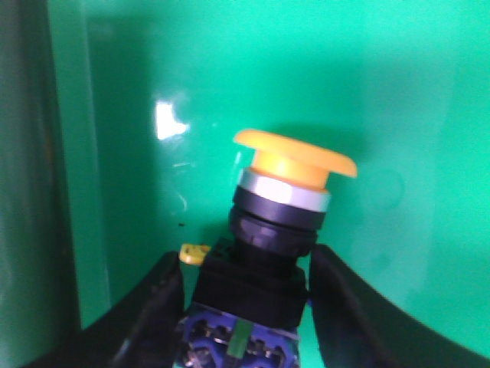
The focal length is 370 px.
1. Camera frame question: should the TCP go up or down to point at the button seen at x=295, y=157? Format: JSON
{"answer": "up"}
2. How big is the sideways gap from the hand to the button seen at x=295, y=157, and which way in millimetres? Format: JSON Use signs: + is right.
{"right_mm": 11}
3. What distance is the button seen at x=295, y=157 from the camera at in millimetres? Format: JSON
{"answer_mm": 97}
